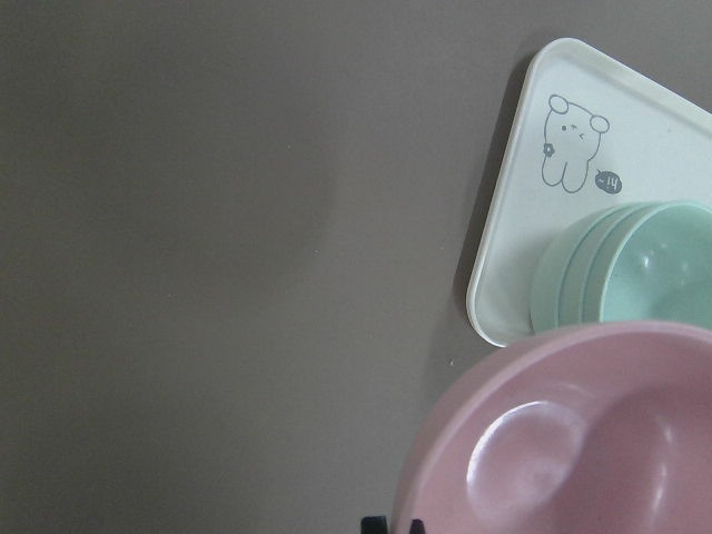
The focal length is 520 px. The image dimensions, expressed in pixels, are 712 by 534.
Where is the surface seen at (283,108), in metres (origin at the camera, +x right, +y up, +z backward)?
(-0.043, 0.095, -0.303)

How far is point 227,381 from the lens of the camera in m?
0.307

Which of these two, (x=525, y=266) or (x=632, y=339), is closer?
(x=632, y=339)

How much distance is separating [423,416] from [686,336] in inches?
8.30

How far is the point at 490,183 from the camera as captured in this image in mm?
360

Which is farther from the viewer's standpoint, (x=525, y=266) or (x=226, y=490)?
(x=525, y=266)

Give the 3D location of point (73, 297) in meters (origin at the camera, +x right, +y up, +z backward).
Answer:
(-0.149, -0.015, -0.273)

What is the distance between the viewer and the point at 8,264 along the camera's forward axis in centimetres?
26.1

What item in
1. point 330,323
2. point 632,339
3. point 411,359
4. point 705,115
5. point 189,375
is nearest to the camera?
point 632,339

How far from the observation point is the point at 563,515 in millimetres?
217

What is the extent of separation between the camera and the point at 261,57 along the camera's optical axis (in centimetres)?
29.5

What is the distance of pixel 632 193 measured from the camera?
408 millimetres

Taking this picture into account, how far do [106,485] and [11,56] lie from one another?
23.0 cm

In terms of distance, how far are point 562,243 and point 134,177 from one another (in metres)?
0.263

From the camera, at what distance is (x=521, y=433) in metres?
0.212

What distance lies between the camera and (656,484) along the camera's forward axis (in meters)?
0.211

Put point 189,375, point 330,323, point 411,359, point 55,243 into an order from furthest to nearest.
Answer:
1. point 411,359
2. point 330,323
3. point 189,375
4. point 55,243

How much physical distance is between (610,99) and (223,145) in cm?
29.0

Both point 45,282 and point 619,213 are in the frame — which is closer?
point 45,282

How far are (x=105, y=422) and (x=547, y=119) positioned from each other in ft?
1.137

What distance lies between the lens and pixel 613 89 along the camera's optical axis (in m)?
0.389

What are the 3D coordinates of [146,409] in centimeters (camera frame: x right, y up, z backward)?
(-11.9, -7.9, -29.2)

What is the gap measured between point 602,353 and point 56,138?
0.271 m
